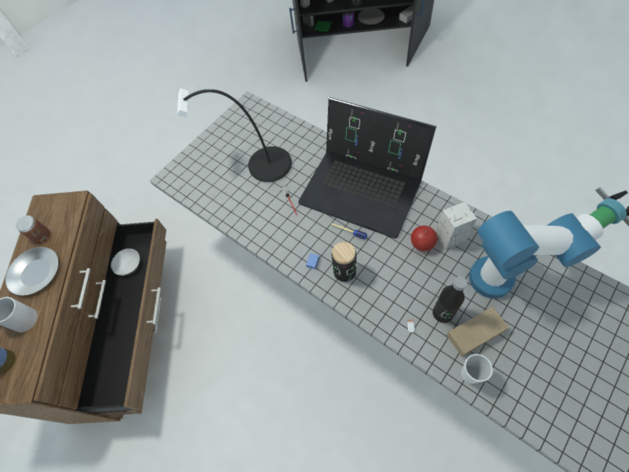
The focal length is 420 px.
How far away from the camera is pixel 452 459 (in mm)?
1601

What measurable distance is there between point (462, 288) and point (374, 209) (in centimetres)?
46.4

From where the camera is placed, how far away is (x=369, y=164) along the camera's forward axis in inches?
57.93

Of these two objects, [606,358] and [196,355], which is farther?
[196,355]

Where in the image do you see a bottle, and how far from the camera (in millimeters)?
(450,300), 1067 millimeters

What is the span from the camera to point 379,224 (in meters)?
1.357

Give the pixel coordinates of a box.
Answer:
(455,225)

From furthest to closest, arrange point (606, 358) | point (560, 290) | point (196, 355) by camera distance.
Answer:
point (196, 355) → point (560, 290) → point (606, 358)

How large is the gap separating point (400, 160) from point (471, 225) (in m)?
0.331

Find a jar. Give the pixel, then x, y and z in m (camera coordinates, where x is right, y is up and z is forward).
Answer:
[343, 261], at (0.082, -0.071, 1.161)

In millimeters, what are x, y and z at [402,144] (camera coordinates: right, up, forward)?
(286, 296, 1352)

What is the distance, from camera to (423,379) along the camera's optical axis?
1749mm

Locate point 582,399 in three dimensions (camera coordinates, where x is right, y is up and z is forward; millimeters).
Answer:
(686, -418, 1072)

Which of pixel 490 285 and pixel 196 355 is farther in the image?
pixel 196 355

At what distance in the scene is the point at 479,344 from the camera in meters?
1.126

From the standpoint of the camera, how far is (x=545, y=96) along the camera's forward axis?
8.032 ft

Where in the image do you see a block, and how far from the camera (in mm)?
(312,261), 1305 mm

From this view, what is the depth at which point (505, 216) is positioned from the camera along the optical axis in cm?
97.6

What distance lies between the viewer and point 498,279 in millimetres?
1161

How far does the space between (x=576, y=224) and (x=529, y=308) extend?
28.6 centimetres

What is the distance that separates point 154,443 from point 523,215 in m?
1.980
